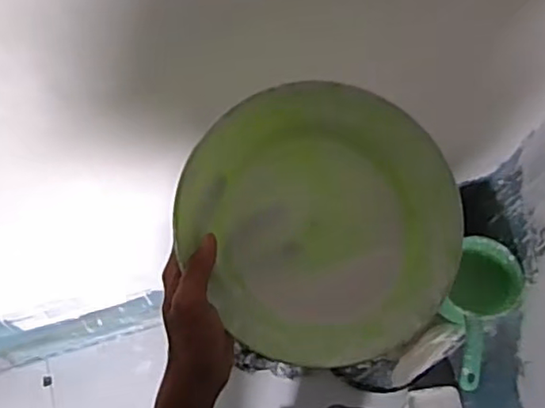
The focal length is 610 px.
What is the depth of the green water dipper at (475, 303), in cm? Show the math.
Edge pixels: (506, 246), (459, 386)
Physical size: about 26.1 cm
Apparent size = sqrt((506 - 459)^2 + (386 - 246)^2) = 148 px
Distance from the camera = focal length * physical size / apparent size = 610 * 26.1 / 148 = 107.6 cm
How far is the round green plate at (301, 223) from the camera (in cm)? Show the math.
Edge pixels: (173, 223), (463, 223)
Physical size: about 22.6 cm
Apparent size = 463 - 173 = 290 px
Distance from the camera = focal length * physical size / apparent size = 610 * 22.6 / 290 = 47.5 cm
